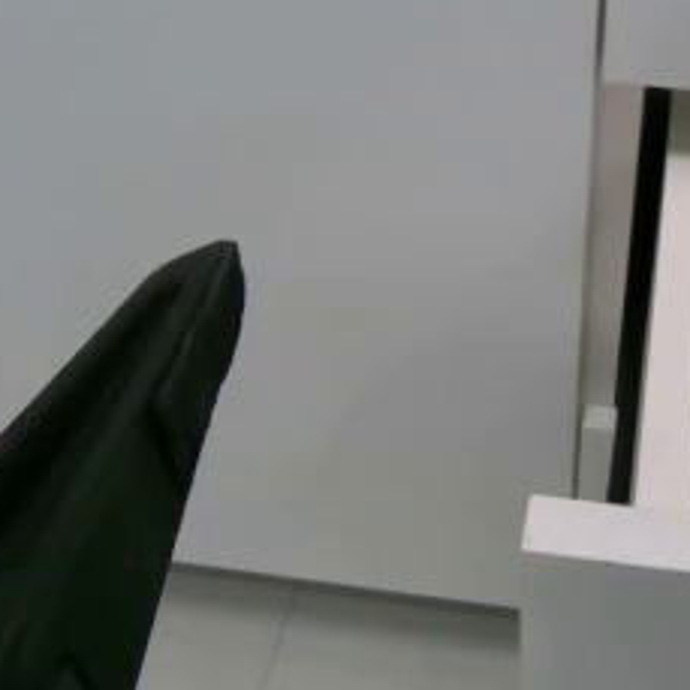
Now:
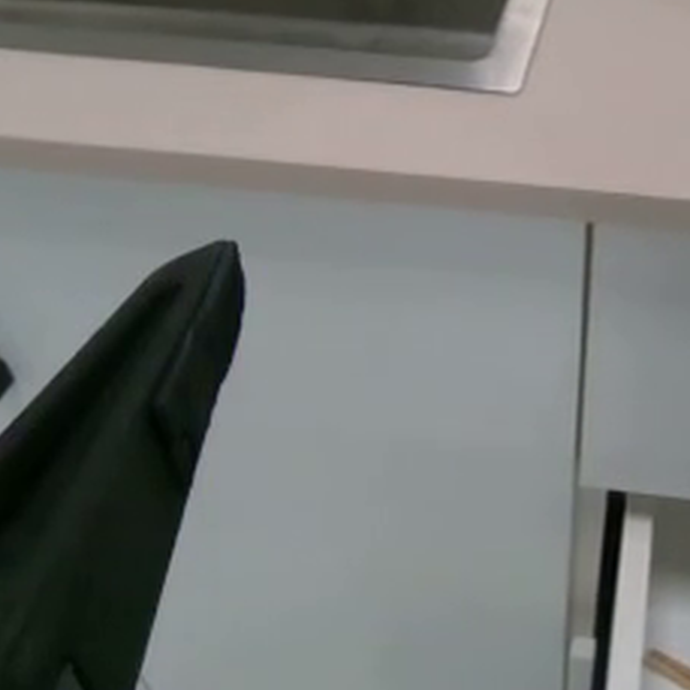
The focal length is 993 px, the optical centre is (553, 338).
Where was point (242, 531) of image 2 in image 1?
[127, 221]
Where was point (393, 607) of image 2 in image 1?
[342, 350]
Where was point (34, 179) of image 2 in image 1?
out of view
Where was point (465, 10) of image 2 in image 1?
out of view
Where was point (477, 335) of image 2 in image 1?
out of view
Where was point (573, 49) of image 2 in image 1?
out of view
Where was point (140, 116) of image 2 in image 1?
out of view
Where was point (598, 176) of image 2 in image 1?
out of view
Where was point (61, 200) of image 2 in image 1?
out of view
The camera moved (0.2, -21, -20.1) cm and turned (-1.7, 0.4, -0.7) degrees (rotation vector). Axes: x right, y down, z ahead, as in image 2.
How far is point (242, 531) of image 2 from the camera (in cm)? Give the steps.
Same point in image 1: (127, 221)
Lens distortion: small
Corrected for the turn = (127, 221) rotated by (1.7, -0.4, 0.7) degrees = (119, 185)
Disparity in y = 185 - 531 = -346 px
Pixels from centre = 185 - 338 = -153 px
Depth = (focal length × move down - pixels from centre × move ahead) / disparity = (993 × (-21) - (-153) × (-20.1)) / (-346) = (-20853 - 3075.3) / (-346) = -23928.3 / (-346) = 69.2 cm
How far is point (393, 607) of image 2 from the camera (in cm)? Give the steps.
Same point in image 1: (342, 350)
Lens distortion: small
Corrected for the turn = (342, 350) rotated by (1.7, -0.4, 0.7) degrees = (335, 318)
Disparity in y = 318 - 607 = -289 px
Pixels from centre = 318 - 338 = -20 px
Depth = (focal length × move down - pixels from centre × move ahead) / disparity = (993 × (-21) - (-20) × (-20.1)) / (-289) = (-20853 - 402) / (-289) = -21255 / (-289) = 73.5 cm
